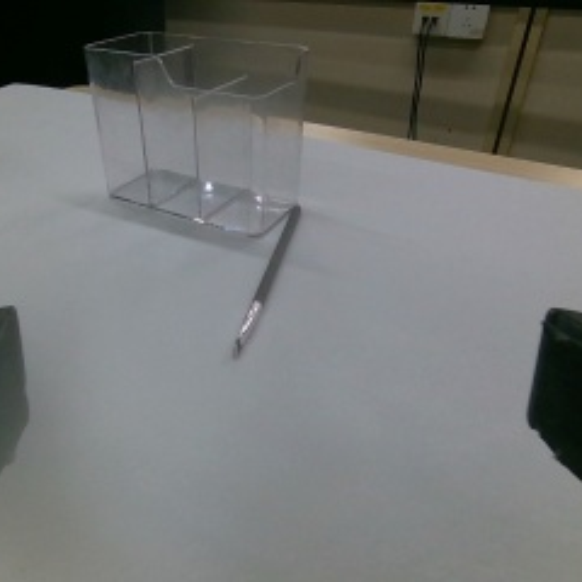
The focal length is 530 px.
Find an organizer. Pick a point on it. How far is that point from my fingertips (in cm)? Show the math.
Where the fingertips would meet: at (270, 329), depth ≈ 11.2 cm
Organizer: at (200, 98), depth ≈ 28.9 cm
Ahead = object depth − fingertip depth = 28.9 − 11.2 = 17.7 cm
Right of the fingertips ≈ -2.4 cm
Down from the fingertips ≈ -11.4 cm
Total distance = √(ahead² + right² + down²) = √(17.7² + (-2.4)² + (-11.4)²) = 21.2 cm
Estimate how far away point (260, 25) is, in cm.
152.7
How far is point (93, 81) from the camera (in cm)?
32.8
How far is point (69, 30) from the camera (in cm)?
111.0
